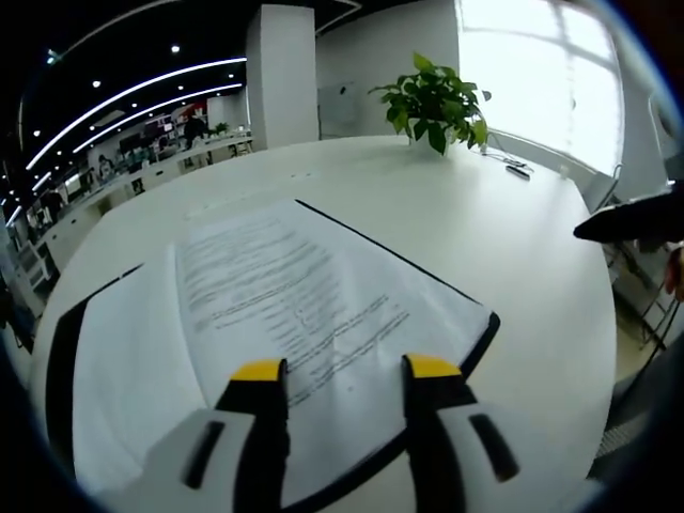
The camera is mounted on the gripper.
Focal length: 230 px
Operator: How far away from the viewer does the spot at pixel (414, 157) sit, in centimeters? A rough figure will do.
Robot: 62 centimeters
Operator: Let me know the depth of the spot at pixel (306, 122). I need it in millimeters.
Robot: 2454 millimeters
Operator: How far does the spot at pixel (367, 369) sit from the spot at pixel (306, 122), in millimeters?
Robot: 2968 millimeters
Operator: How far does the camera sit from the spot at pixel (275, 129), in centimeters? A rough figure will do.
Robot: 226 centimeters
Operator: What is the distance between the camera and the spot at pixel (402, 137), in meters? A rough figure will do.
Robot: 1.12 meters
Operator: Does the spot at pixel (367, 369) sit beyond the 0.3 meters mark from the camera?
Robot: Nope
